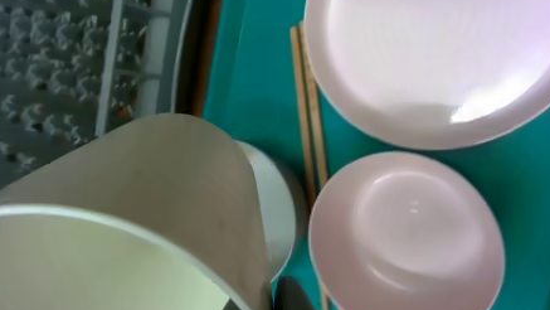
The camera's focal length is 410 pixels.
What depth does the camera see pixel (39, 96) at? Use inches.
By my estimate, pixel (39, 96) is 19.9in from the camera.
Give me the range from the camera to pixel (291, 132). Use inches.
The z-distance from the camera to pixel (291, 132) is 13.6in.
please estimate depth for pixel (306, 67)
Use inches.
The distance from the camera to pixel (306, 67) is 13.0in.
